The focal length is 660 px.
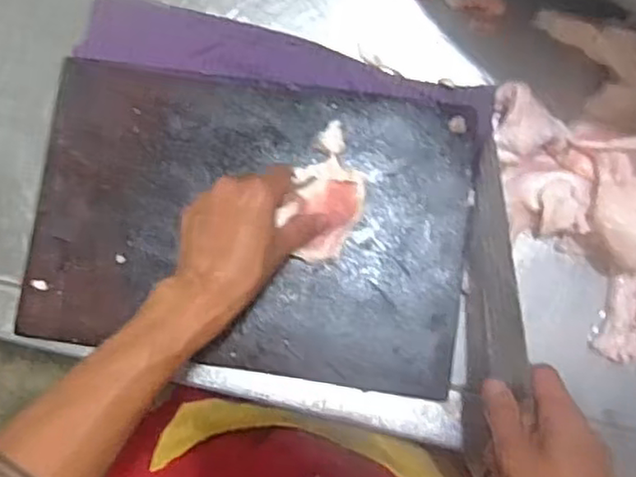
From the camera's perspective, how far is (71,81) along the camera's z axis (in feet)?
1.891

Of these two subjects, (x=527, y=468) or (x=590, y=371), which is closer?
(x=527, y=468)

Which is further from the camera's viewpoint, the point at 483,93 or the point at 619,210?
the point at 483,93

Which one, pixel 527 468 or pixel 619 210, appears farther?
pixel 619 210

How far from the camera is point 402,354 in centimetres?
55.8

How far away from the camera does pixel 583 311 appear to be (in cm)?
59.3

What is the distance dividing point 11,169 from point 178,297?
0.277m

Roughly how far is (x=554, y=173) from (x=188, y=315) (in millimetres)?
338

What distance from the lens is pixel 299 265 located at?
562 mm

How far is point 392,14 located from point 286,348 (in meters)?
0.316

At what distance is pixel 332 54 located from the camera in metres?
0.613

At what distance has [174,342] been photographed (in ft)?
1.409

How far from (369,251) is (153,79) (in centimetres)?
24.5

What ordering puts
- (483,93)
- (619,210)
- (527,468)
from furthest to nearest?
(483,93) > (619,210) > (527,468)

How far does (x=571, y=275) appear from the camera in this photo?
59.8cm

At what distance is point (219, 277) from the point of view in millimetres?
456

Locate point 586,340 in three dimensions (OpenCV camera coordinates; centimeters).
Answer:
(23.4, 8.9, 58.9)

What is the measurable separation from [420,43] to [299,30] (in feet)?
0.367

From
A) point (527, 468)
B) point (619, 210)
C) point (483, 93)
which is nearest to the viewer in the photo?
point (527, 468)

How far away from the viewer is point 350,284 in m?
0.562

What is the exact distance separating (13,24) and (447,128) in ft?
1.387

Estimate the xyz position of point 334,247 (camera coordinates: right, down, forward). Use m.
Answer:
(0.014, 0.008, 0.559)

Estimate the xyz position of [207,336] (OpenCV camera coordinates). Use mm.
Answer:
(-76, 68, 448)
